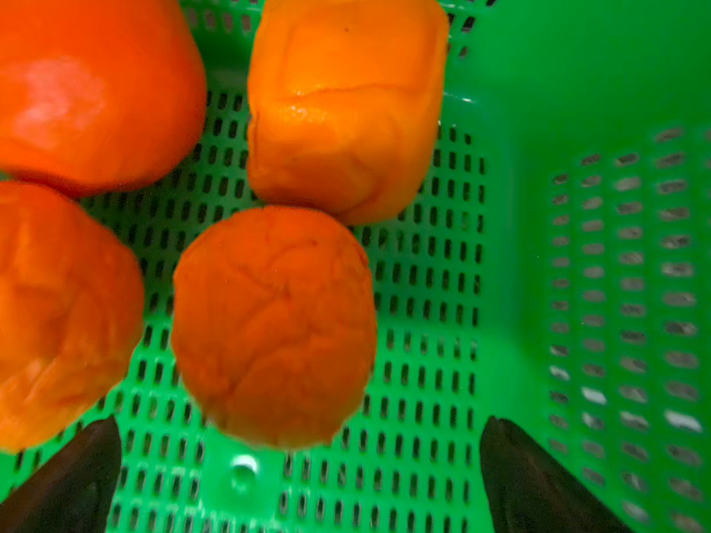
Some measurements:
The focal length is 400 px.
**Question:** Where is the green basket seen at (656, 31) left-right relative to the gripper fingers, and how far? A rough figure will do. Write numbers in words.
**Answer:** right: four inches

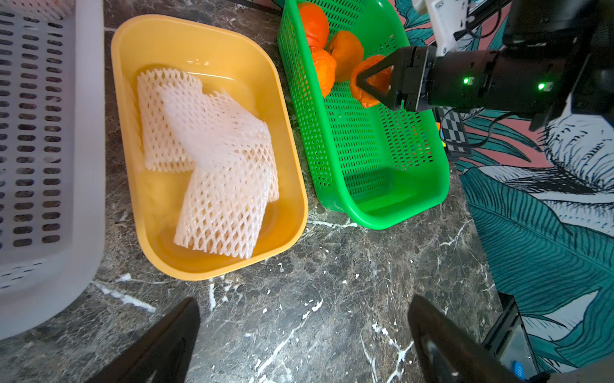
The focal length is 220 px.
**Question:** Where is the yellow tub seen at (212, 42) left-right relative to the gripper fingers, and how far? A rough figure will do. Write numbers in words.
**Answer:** left: four inches

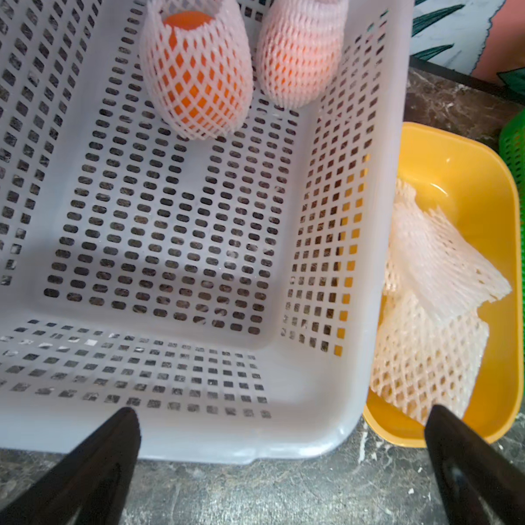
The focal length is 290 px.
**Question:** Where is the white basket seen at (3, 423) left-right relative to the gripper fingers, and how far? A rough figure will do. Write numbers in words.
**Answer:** left: five inches

